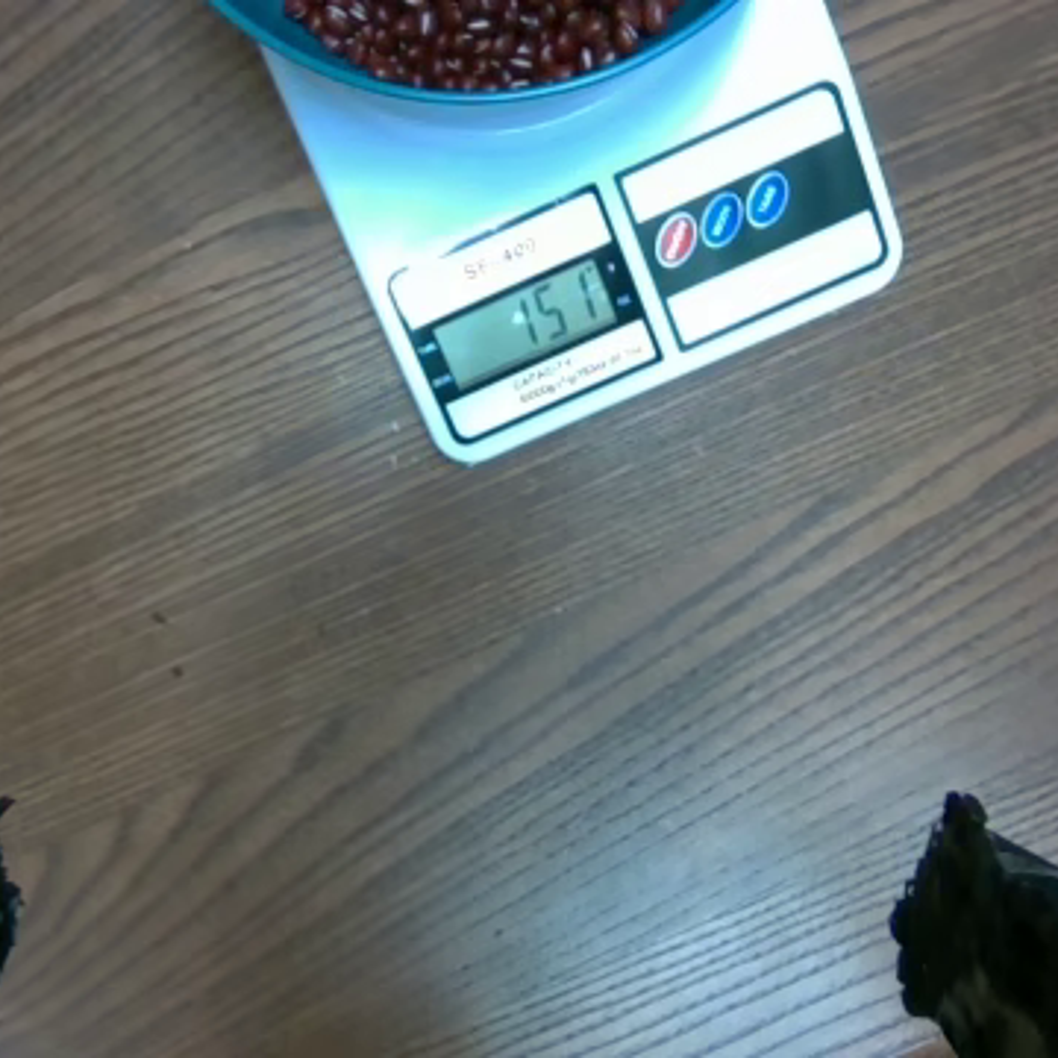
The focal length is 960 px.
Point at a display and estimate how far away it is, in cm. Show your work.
Position in the image: (548, 312)
Opposite edges: (447, 358), (603, 290)
Size in the image = √((603 - 447)² + (358 - 290)²) = 170 px
Actual size ≈ 5.1 cm
Distance from the camera = focal length · actual size / size in the image = 960 · 5.1 / 170 = 28.8 cm
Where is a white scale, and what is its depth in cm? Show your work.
Position in the image: (606, 230)
Opposite edges: (360, 264), (841, 58)
Size in the image = √((841 - 360)² + (264 - 58)²) = 523 px
Actual size ≈ 15.1 cm
Distance from the camera = focal length · actual size / size in the image = 960 · 15.1 / 523 = 27.7 cm
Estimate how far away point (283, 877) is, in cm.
33.2
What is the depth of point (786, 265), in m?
0.285
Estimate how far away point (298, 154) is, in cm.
30.1
